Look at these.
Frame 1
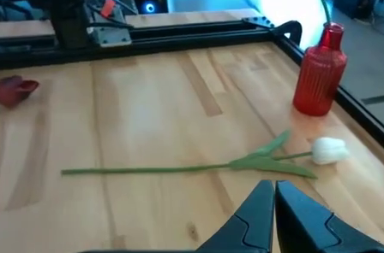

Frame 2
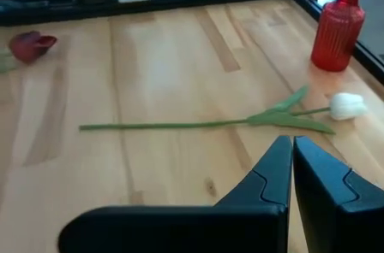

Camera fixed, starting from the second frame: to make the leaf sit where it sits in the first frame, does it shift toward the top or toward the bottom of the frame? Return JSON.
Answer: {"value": "toward the bottom"}
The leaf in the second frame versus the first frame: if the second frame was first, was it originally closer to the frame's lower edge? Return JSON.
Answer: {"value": "no"}
